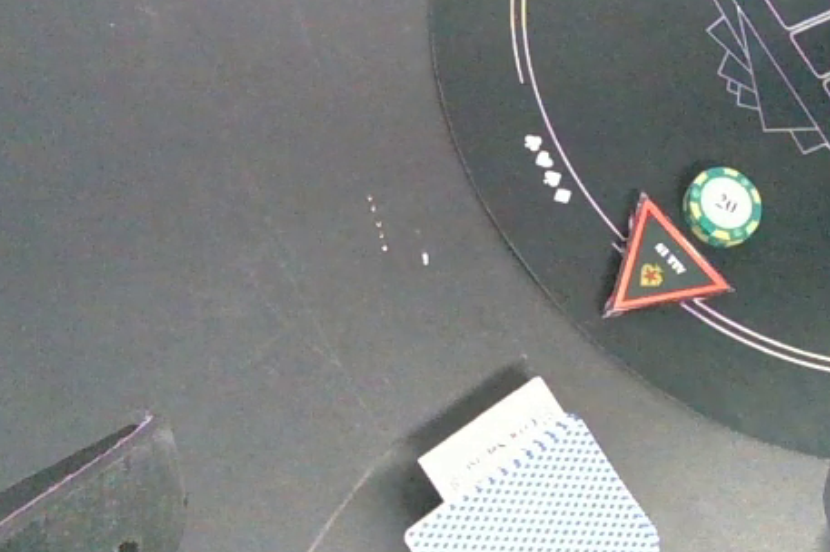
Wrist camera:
Not the length, the width: how wide is the green-and-white striped chip at pixel (721, 202)? (in mm) Answer: around 43 millimeters
How far does the camera sit from the green-and-white striped chip at pixel (721, 202)? (in mm) Answer: around 371 millimeters
How far off is the red triangle marker at pixel (665, 269) from whoever took this picture? (in mm) Answer: around 358 millimeters
